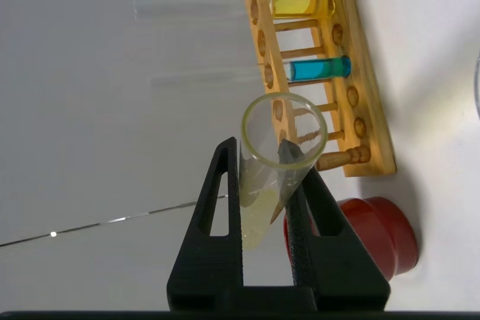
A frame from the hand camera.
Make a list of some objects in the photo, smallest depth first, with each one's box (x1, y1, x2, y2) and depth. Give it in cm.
- red container: [284, 197, 419, 280]; 23.3 cm
- test tube with blue liquid: [284, 56, 351, 82]; 24.6 cm
- wooden test tube rack: [245, 0, 396, 176]; 26.1 cm

